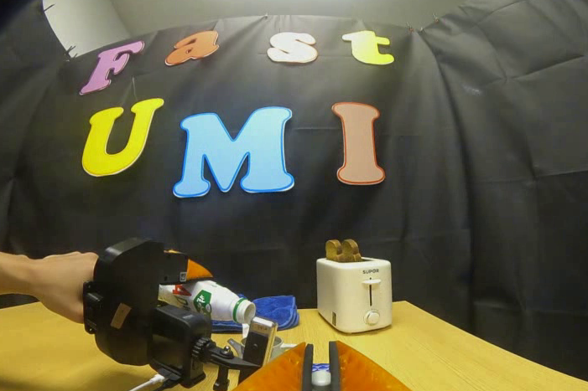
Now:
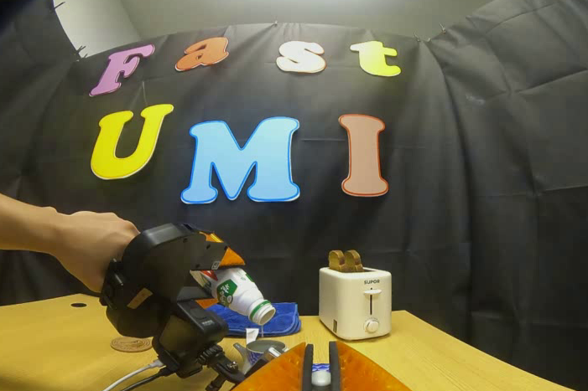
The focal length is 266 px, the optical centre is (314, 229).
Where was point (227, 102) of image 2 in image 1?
[218, 94]
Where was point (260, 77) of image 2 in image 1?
[251, 68]
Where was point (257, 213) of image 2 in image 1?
[251, 205]
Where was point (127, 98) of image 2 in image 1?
[117, 94]
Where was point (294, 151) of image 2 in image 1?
[287, 140]
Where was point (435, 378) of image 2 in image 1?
[441, 371]
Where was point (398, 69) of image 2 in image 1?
[392, 57]
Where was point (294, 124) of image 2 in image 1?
[287, 113]
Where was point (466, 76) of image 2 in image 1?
[461, 64]
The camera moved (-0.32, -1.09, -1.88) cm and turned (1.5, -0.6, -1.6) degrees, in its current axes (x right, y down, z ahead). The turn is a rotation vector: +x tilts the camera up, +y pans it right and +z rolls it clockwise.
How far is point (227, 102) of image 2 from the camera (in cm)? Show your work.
Match in image 1: (218, 94)
Lens distortion: too large to triangulate
Depth by eye ≈ 81.5 cm
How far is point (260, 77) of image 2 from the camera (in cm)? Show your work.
Match in image 1: (251, 68)
Lens distortion: too large to triangulate
Depth by eye ≈ 84.7 cm
